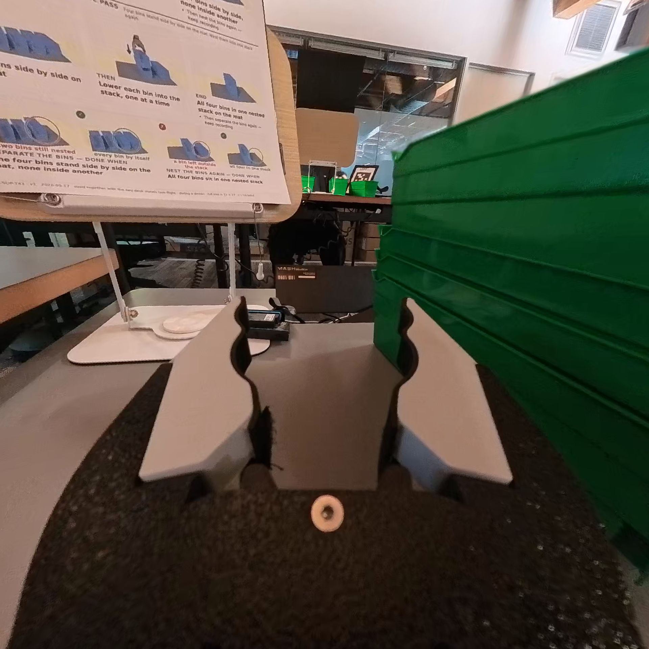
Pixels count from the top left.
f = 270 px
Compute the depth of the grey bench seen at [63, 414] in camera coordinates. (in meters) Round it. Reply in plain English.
In this image, the depth of the grey bench seen at [63, 414] is roughly 0.23 m.

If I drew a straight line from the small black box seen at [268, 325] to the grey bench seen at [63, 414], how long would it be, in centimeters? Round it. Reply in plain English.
As the crow flies, the small black box seen at [268, 325] to the grey bench seen at [63, 414] is 22 cm.

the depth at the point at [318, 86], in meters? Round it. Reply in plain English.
Along the camera's viewing axis, the point at [318, 86] is 1.23 m out.

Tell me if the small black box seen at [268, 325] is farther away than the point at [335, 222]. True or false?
false

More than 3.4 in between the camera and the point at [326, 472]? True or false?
true

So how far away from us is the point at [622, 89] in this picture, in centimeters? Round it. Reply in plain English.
Relative to the camera, the point at [622, 89] sits at a depth of 11 cm.

